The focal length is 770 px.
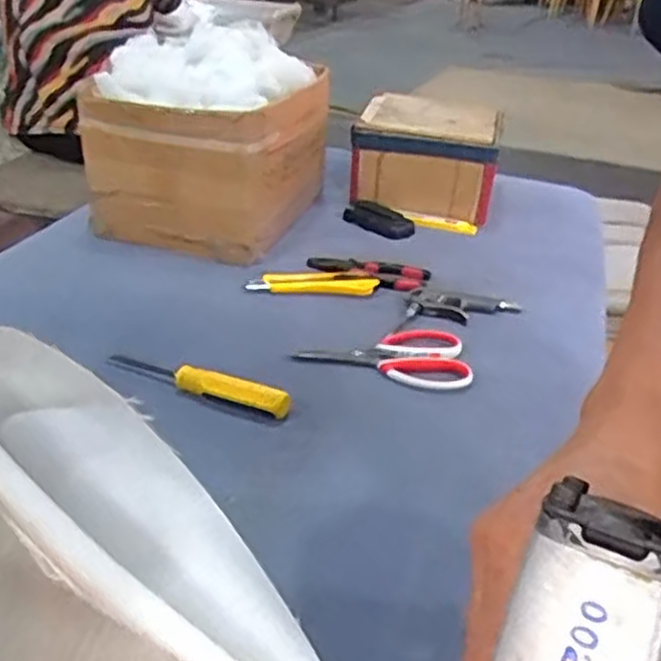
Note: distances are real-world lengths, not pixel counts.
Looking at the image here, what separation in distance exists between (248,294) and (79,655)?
0.684m

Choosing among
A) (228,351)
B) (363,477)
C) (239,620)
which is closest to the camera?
(239,620)

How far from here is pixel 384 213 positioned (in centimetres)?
114.3

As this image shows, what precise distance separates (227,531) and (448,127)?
0.943m

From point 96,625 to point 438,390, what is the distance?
566 mm

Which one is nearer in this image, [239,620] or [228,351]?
[239,620]

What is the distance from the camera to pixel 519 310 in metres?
0.933

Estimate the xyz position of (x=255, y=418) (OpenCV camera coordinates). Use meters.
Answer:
(-0.070, 0.082, 0.719)

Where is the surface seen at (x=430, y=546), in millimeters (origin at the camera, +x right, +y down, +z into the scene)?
(78, 168, 599)

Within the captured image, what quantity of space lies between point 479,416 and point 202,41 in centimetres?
63.6

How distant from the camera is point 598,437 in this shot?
290 mm

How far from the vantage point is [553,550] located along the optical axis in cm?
20.8

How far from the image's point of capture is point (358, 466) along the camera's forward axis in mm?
674

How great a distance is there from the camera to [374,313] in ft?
3.026

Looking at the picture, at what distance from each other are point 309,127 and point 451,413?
1.593ft

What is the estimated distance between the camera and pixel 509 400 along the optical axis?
2.553 ft

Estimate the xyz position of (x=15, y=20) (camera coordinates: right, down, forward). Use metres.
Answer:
(-0.729, -0.718, 1.784)

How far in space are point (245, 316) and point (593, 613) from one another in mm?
714

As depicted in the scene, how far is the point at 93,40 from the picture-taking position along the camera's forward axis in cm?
191.0

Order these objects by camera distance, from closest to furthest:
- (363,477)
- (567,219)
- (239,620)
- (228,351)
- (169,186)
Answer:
1. (239,620)
2. (363,477)
3. (228,351)
4. (169,186)
5. (567,219)

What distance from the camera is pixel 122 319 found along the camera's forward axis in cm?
86.6

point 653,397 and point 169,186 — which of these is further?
point 169,186

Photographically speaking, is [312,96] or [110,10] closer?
[312,96]
